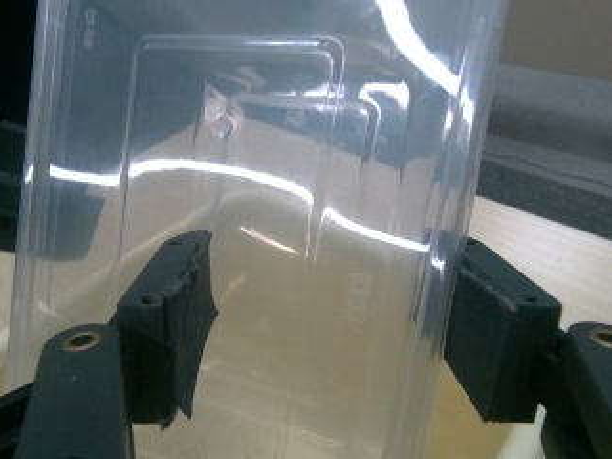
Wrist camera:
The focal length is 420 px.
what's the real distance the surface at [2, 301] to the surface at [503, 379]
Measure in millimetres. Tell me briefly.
Roughly 420 mm in a straight line.
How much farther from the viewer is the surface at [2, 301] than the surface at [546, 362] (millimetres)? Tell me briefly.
Around 283 mm deeper.
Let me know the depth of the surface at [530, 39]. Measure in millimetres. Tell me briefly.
Around 1403 mm.
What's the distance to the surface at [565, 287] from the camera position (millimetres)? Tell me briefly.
It's roughly 335 mm from the lens.
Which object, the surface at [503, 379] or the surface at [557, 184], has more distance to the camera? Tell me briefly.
The surface at [557, 184] sits farther back.
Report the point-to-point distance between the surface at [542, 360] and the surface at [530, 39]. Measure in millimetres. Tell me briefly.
I get 1632 mm.
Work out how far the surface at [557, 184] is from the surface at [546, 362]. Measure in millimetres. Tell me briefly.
Estimated: 1691 mm.
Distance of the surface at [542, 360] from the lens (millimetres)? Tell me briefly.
It's about 73 mm away.
